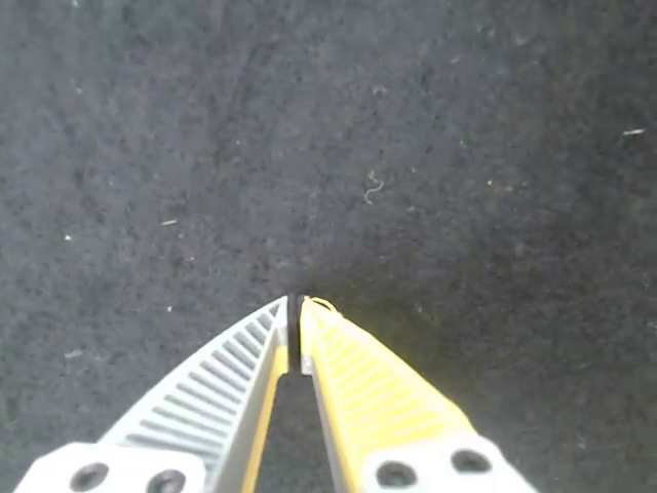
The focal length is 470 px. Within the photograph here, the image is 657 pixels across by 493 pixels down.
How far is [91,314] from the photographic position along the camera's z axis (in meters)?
0.13

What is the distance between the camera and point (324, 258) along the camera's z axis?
0.398ft

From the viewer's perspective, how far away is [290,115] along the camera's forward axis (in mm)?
111

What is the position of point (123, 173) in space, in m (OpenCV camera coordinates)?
(-0.048, -0.017, 0.117)

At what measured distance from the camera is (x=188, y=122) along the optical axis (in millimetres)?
113

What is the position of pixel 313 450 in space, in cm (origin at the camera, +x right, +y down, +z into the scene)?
(-0.1, 6.2, 13.8)

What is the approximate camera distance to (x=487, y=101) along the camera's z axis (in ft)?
0.36

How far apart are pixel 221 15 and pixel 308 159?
0.04m

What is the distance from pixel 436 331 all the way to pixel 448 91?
6.2 centimetres

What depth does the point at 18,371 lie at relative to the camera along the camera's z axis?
0.13m

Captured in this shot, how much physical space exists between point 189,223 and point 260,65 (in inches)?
1.68

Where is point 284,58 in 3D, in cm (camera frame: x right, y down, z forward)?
(-0.7, -4.2, 10.8)

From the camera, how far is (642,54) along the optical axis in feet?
0.35

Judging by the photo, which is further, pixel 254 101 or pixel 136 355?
pixel 136 355

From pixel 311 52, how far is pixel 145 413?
0.272ft

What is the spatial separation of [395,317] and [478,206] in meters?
0.04

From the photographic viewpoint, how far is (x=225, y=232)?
4.73 inches

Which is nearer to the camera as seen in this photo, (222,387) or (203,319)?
(222,387)

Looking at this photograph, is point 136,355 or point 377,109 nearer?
point 377,109

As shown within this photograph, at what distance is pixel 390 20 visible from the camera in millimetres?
105
